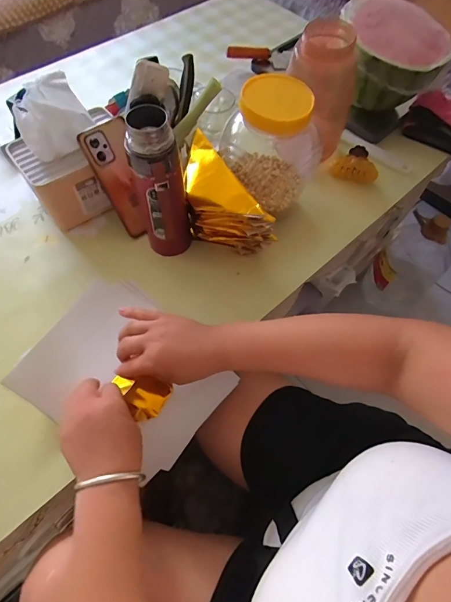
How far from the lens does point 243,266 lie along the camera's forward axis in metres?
0.563

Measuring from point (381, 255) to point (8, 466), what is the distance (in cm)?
94.2

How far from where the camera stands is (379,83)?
0.606 metres

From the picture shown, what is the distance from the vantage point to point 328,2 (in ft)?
3.695

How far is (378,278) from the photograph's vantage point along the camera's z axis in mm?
991

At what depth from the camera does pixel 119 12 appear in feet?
3.960

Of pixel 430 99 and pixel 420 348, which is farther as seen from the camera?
pixel 430 99

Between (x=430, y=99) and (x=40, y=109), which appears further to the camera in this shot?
(x=430, y=99)

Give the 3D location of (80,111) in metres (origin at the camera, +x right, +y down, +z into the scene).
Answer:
(-0.211, -0.275, 0.524)

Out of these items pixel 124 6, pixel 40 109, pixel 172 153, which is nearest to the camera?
pixel 172 153

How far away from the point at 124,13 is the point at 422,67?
109.5 cm

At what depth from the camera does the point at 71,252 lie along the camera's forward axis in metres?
0.578

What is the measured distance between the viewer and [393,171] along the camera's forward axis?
0.657 meters

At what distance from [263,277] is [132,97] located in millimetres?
335

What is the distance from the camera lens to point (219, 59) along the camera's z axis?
2.743ft

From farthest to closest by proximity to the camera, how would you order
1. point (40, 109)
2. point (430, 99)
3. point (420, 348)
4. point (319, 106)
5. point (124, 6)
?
point (124, 6) > point (430, 99) > point (319, 106) > point (40, 109) > point (420, 348)

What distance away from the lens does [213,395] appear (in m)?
0.501

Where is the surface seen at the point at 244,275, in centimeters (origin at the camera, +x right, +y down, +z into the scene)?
(3.0, -4.0, 55.8)

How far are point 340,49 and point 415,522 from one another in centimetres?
58.1

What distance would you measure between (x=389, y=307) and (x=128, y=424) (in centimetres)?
89.7

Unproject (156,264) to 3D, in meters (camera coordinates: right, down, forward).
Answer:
(-0.109, -0.057, 0.567)

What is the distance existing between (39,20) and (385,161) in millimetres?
1139

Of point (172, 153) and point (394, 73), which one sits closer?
point (172, 153)
